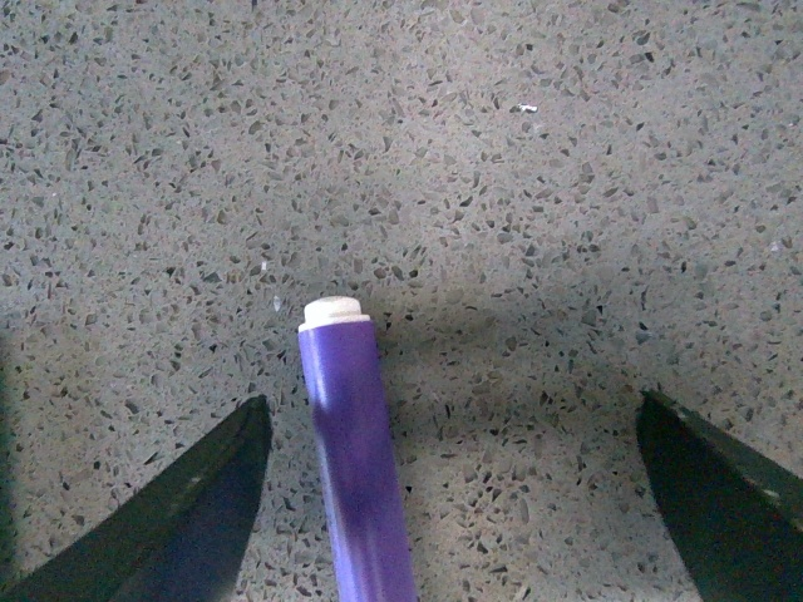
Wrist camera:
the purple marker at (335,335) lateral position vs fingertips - Left: 0.022 meters
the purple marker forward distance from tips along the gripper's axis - 0.005 meters
